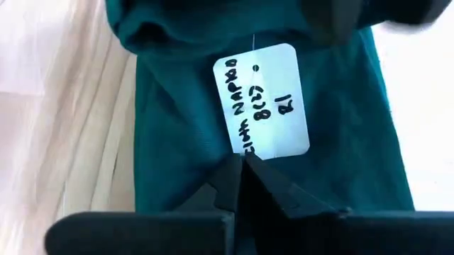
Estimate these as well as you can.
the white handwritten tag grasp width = 3.6 cm
